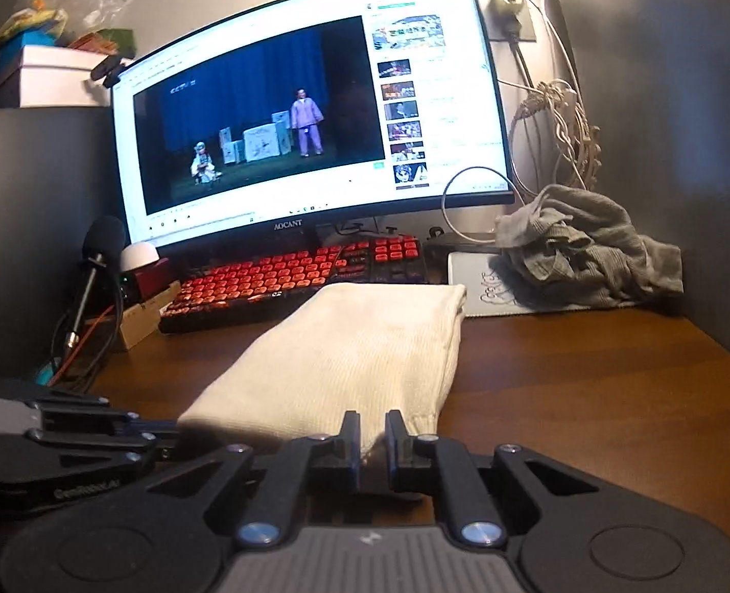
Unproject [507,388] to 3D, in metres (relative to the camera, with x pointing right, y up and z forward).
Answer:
(0.095, -0.060, 0.235)

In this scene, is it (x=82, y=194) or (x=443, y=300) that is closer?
(x=443, y=300)

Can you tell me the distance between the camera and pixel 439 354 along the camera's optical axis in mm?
188

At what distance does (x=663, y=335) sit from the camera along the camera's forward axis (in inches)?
9.89

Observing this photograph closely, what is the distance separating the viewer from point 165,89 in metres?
0.484

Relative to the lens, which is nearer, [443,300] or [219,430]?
[219,430]

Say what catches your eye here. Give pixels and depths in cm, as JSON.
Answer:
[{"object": "crumpled grey garment", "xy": [583, 253], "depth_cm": 32.1}, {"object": "monitor", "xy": [301, 115], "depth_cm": 47.3}]

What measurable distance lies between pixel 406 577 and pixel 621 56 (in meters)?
0.494

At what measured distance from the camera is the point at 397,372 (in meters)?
0.172

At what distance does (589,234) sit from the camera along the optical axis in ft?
1.144

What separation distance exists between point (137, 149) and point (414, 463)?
2.133 ft

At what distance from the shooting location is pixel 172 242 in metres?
0.553

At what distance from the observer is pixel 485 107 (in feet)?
1.428

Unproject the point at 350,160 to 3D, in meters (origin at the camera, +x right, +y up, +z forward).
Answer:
(-0.020, 0.182, 0.483)

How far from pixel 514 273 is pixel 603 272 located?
106mm

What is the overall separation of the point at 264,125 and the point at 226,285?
0.231 m

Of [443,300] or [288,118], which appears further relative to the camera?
[288,118]

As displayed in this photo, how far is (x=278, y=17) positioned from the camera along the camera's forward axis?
432 millimetres
